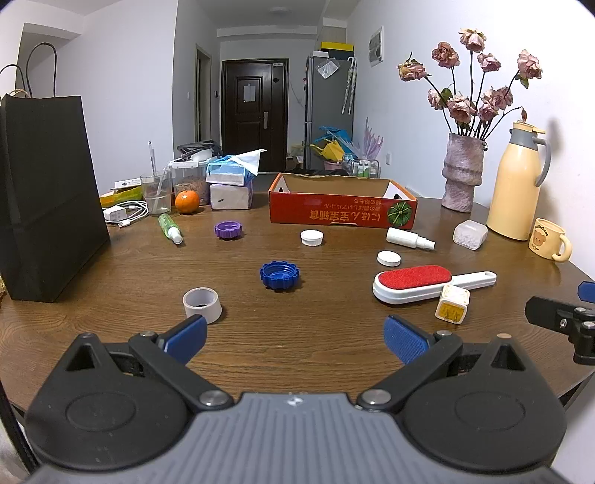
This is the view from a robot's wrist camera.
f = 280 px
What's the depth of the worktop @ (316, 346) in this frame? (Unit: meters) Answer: Roughly 0.29 m
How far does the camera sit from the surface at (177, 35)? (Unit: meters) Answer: Roughly 2.11 m
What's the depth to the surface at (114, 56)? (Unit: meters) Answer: Roughly 2.00 m
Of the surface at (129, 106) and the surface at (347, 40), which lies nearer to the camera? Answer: The surface at (129, 106)
